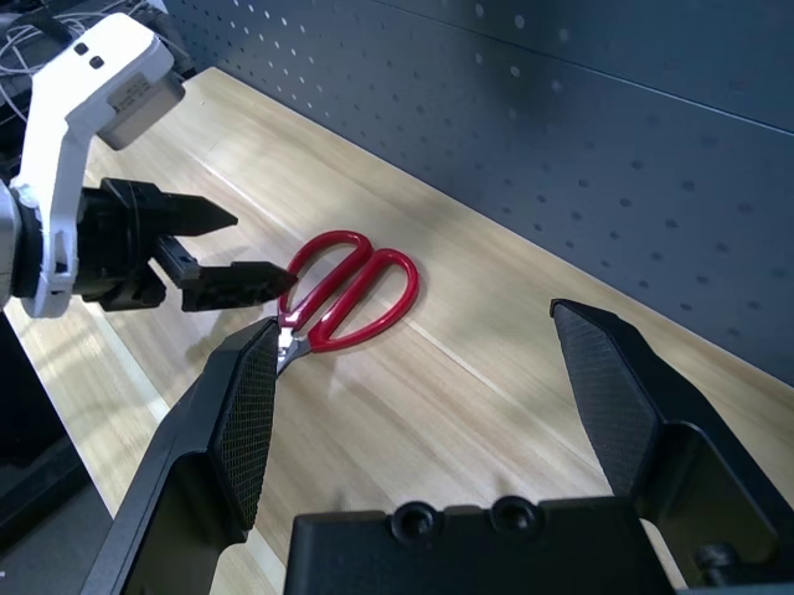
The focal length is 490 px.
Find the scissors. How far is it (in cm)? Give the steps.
Location: (365, 263)
Edge pixels: (278, 313), (410, 260)
Apparent size = √((410 − 278)² + (313 − 260)²) = 142 px
Real size ≈ 8.8 cm
Depth = focal length × real size ÷ apparent size = 490 × 8.8 ÷ 142 = 30.4 cm
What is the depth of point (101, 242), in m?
0.220
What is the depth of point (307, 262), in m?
0.323
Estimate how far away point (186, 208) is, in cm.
25.9
